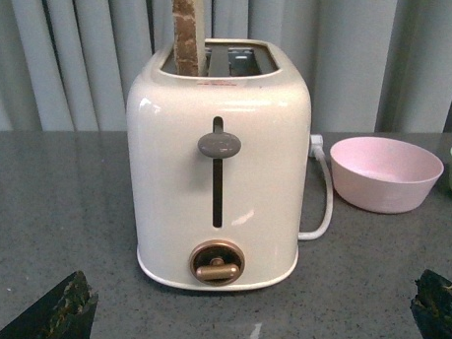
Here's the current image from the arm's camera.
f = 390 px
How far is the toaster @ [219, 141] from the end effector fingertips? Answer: 128 mm
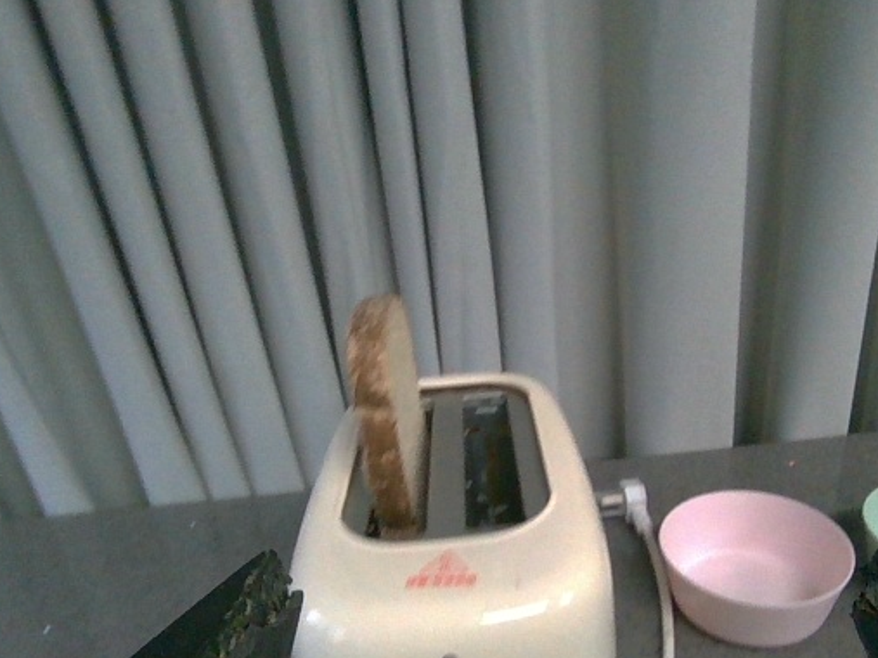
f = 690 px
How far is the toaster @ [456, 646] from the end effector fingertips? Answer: 142 mm
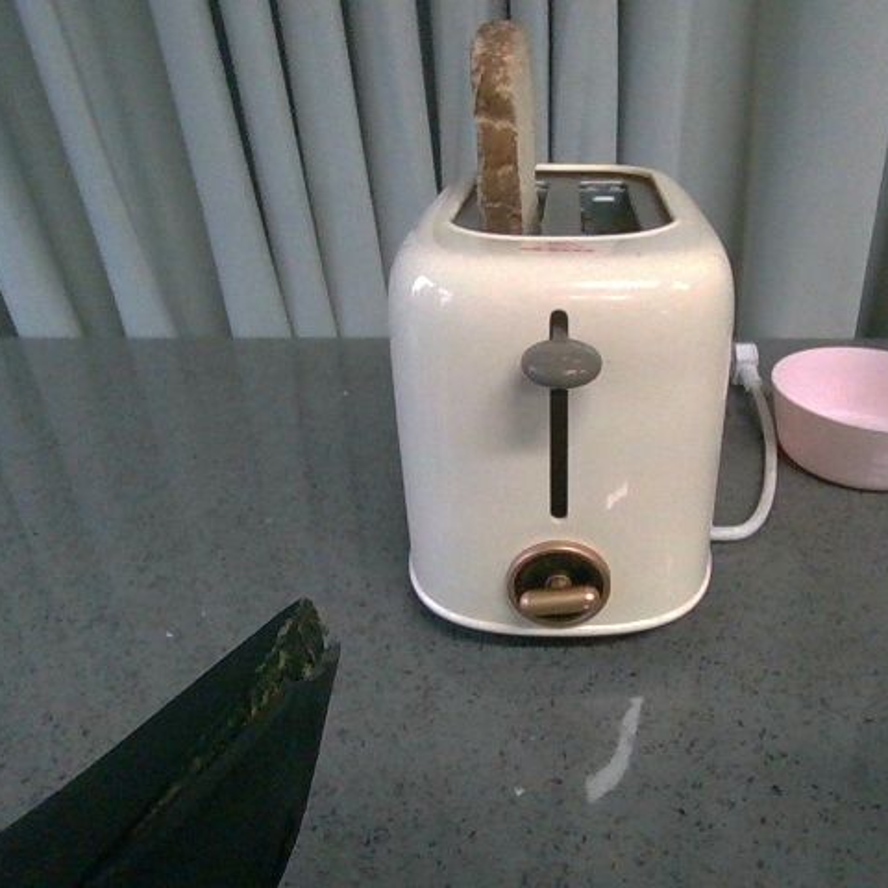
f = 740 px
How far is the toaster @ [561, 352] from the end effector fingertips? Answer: 130 mm
